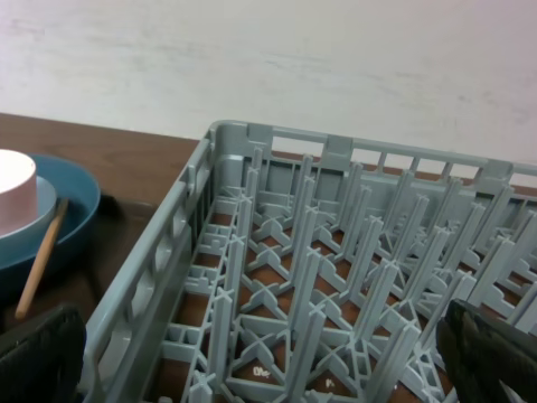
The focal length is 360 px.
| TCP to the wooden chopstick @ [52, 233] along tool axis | 17.5cm. |
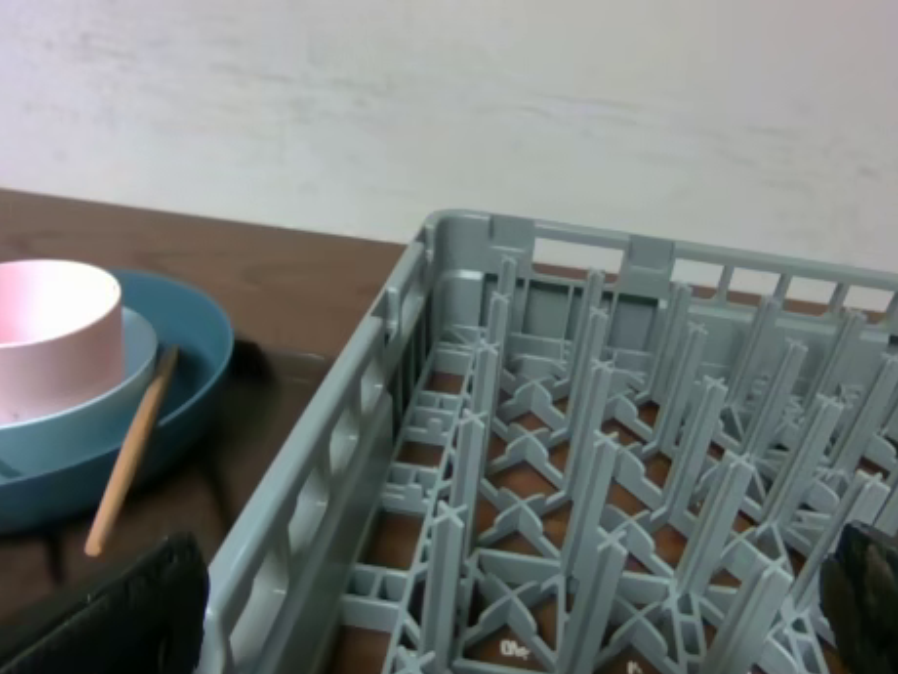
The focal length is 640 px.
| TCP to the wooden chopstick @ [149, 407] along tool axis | 17.5cm. |
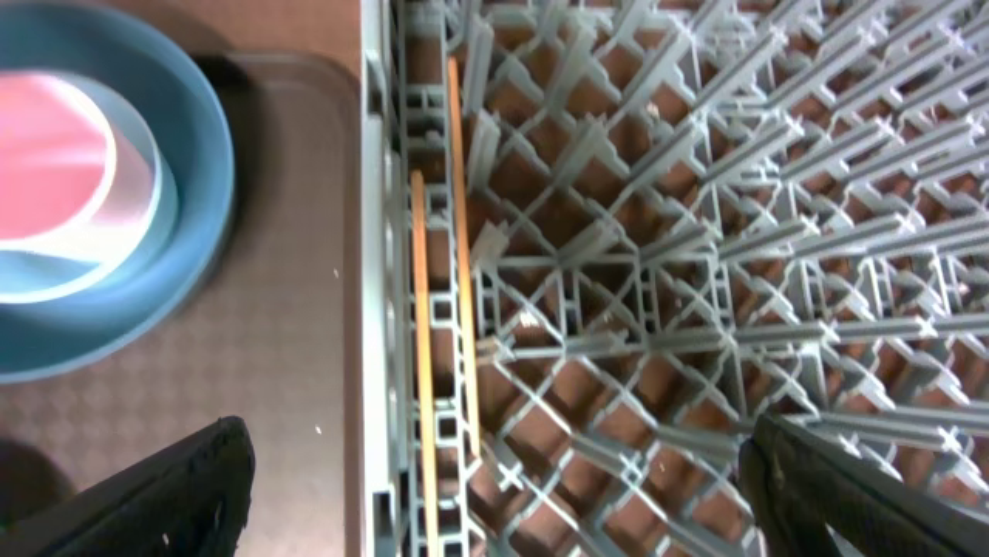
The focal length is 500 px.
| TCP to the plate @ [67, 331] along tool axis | 16.1cm. |
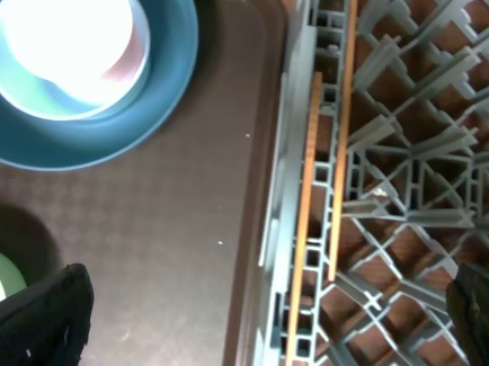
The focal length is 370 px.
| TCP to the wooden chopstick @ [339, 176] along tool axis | 18.5cm. |
